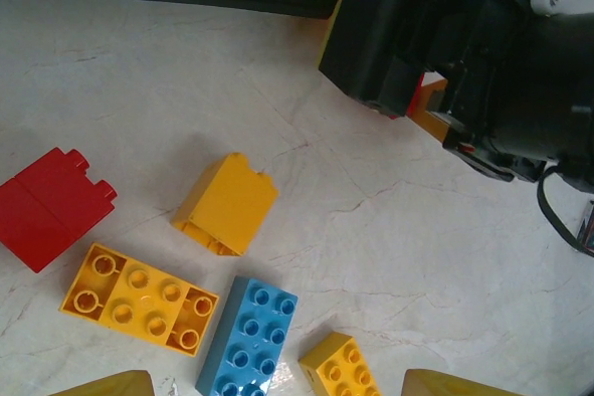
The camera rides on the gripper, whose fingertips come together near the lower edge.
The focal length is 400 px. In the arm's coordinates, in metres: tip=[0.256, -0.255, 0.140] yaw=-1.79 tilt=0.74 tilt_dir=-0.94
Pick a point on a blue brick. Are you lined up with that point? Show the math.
Blue brick: at (249, 342)
Where the gripper would land if it went straight down: (163, 336)
Offset right in the image ≈ 0.045 m
Offset up in the image ≈ -0.007 m
Image right, in the arm's axes = (cos(yaw), sin(yaw)) = (cos(-1.79), sin(-1.79)) = (-0.217, -0.976)
Image up, in the arm's axes = (-sin(yaw), cos(yaw)) = (0.976, -0.217)
Move = offset right × image right + offset up × image up = 0.045 × (-0.217, -0.976) + (-0.007) × (0.976, -0.217) = (-0.017, -0.042) m
New position = tip + move = (0.256, -0.255) + (-0.017, -0.042) = (0.239, -0.297) m
Distance to move = √((-0.017)² + (-0.042)²) = 0.045 m
Lined up (within 0.02 m)? 0.045 ≥ 0.02, so no
